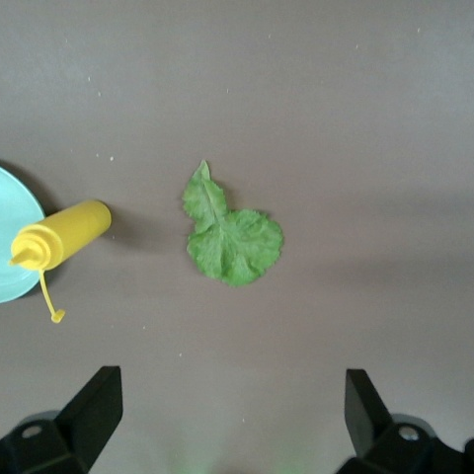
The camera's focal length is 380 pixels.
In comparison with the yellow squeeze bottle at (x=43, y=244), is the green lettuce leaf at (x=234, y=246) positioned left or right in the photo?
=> right
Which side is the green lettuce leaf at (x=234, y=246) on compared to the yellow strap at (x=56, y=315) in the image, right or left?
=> right
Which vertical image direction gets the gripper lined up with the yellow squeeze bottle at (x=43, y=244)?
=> up
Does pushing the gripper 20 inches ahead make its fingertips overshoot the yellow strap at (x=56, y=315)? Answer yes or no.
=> yes
